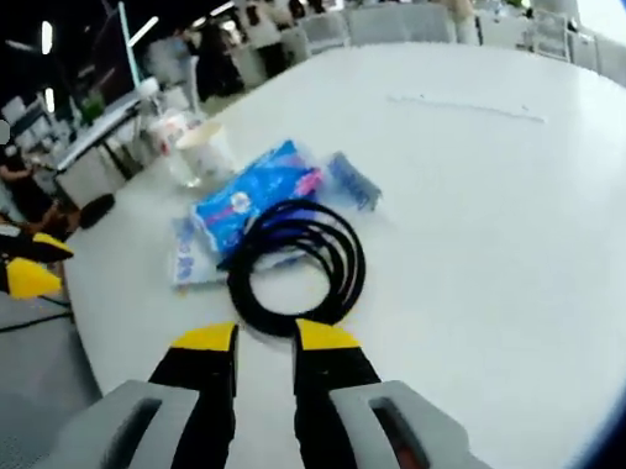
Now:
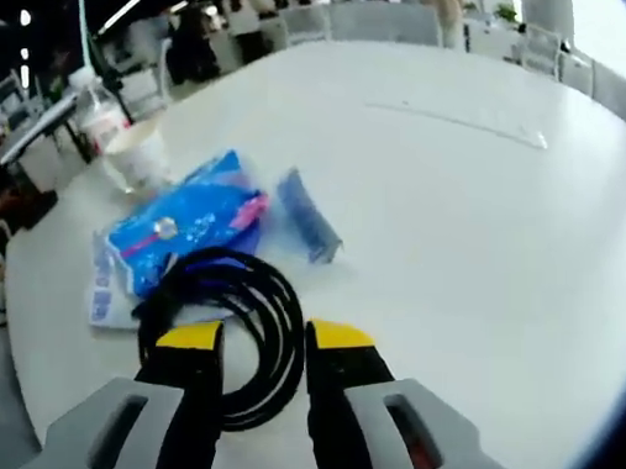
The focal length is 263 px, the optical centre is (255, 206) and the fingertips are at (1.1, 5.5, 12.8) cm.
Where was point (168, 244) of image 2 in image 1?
[243, 214]
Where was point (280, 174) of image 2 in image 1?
[328, 157]
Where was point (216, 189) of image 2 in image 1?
[277, 169]
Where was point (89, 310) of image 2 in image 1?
[173, 273]
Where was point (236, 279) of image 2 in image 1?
[307, 227]
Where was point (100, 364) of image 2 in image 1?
[185, 316]
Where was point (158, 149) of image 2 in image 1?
[223, 144]
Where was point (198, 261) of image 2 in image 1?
[274, 217]
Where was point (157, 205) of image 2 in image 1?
[231, 184]
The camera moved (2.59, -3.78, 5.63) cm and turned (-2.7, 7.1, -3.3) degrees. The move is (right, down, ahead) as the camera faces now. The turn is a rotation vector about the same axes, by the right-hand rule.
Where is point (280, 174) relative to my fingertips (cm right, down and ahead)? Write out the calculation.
Match in image 1: (328, 157)
Lens distortion: too large to triangulate
Depth by eye: about 26.7 cm
Right of the camera = (x - centre x) * depth / focal length = (280 - 255) * 26.7 / 263 = 2.5 cm
Down from the camera = (y - centre y) * depth / focal length = (174 - 206) * 26.7 / 263 = -3.2 cm
Offset = (right, down, depth) - fingertips = (2.5, -3.2, 26.7) - (1.1, 5.5, 12.8) = (1.4, -8.7, 13.9) cm
Would the fingertips close on that exact spot? no
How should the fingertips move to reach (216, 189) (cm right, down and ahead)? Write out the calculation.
Match in image 1: (277, 169)
Lens distortion: small
With the camera's turn undone = (277, 169) rotated by (2.7, -7.1, 3.3) degrees = (247, 157)
Shift in y = 157 - 189 = -32 px
Pixels from centre = 157 - 206 = -49 px
Depth = (focal length * move down - pixels from centre * move ahead) / shift = (263 * (-3.78) - (-49) * 5.63) / (-32) = (-994.14 - (-275.87)) / (-32) = -718.27 / (-32) = 22.4 cm
Right of the camera = (x - centre x) * depth / focal length = (216 - 255) * 22.4 / 263 = -3.3 cm
Down from the camera = (y - centre y) * depth / focal length = (189 - 206) * 22.4 / 263 = -1.4 cm
Offset = (right, down, depth) - fingertips = (-3.3, -1.4, 22.4) - (1.1, 5.5, 12.8) = (-4.4, -6.9, 9.6) cm
Would the fingertips close on that exact spot? no
